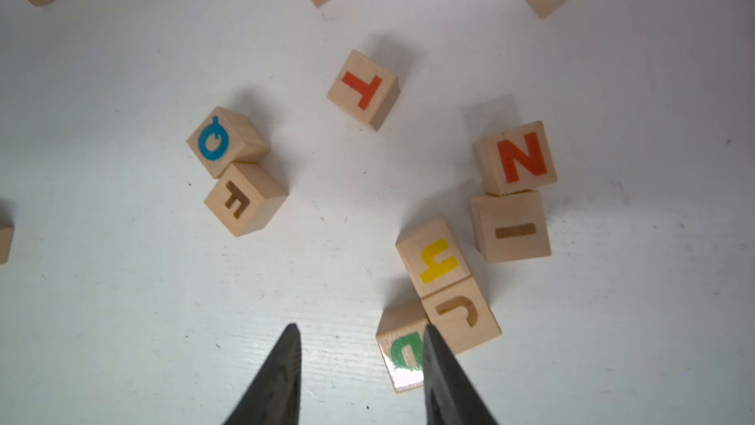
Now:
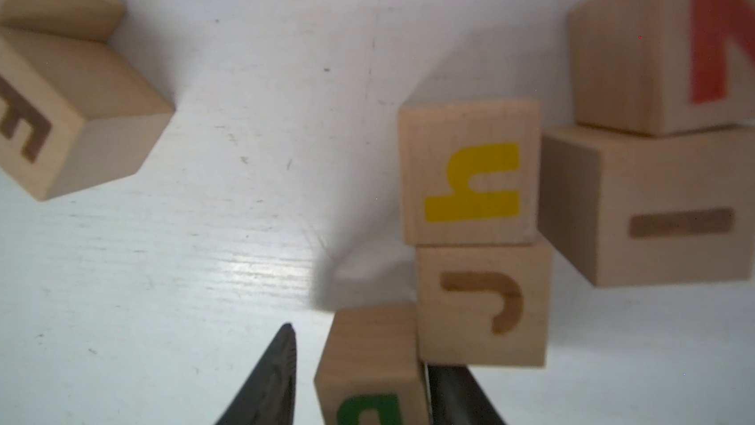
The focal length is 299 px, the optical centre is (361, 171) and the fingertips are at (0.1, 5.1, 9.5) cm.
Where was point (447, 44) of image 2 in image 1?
[421, 159]
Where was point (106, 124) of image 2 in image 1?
[269, 200]
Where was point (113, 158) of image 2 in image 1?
[262, 218]
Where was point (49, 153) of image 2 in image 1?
[246, 214]
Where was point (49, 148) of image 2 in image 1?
[246, 211]
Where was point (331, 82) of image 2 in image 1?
[367, 178]
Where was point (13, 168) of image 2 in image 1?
[228, 222]
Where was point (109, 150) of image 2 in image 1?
[263, 213]
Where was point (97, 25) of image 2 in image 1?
[258, 156]
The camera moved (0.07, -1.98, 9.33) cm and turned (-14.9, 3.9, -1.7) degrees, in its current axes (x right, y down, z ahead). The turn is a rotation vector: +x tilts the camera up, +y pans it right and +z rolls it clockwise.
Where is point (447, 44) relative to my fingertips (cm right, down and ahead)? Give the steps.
Same point in image 1: (421, 159)
Lens distortion: small
With the camera's turn undone = (421, 159) rotated by (14.9, -3.9, 1.7) degrees = (404, 81)
Parallax in x = 404 - 447 = -43 px
Pixels from centre = 404 - 361 = 43 px
Depth = (focal length × move right - pixels from centre × move ahead) / parallax = (299 × 0.07 - 43 × 9.33) / (-43) = (20.93 - 401.19) / (-43) = -380.26 / (-43) = 8.8 cm
Right of the camera ≈ 2.5 cm
Down from the camera ≈ -3.5 cm
Offset = (right, down, depth) - fingertips = (2.5, -3.5, 8.8) - (0.1, 5.1, 9.5) = (2.4, -8.6, -0.7) cm
Between the fingers? no
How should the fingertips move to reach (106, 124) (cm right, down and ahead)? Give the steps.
Same point in image 1: (269, 200)
Lens distortion: small
With the camera's turn undone = (269, 200) rotated by (14.9, -3.9, 1.7) degrees = (245, 118)
Parallax in x = 245 - 106 = 139 px
Pixels from centre = 245 - 361 = -116 px
Depth = (focal length × move right - pixels from centre × move ahead) / parallax = (299 × 0.07 - (-116) × 9.33) / 139 = (20.93 - (-1082.28)) / 139 = 1103.21 / 139 = 7.9 cm
Right of the camera = (x - centre x) × depth / focal length = (106 - 361) × 7.9 / 299 = -6.7 cm
Down from the camera = (y - centre y) × depth / focal length = (124 - 171) × 7.9 / 299 = -1.2 cm
Offset = (right, down, depth) - fingertips = (-6.7, -1.2, 7.9) - (0.1, 5.1, 9.5) = (-6.8, -6.3, -1.6) cm
Between the fingers? no
